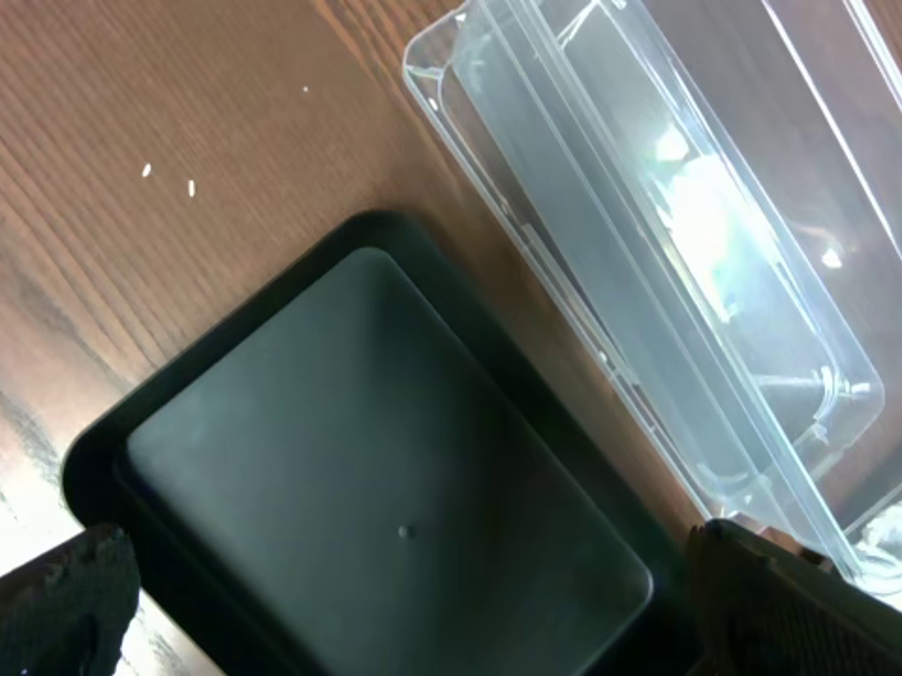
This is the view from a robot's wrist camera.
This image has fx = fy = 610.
**How far does the arm still need to advance before the fingertips are even with the black tray @ (376, 509)? Use a full sentence.**
The black tray @ (376, 509) lies ahead of the gripper tips, along the gripper axis, by 163 mm.

**Measure the sideways offset of the black tray @ (376, 509) from the jaws. Use a full sentence.**
The side-to-side move that centers the gripper on the black tray @ (376, 509) is 15 mm to the left.

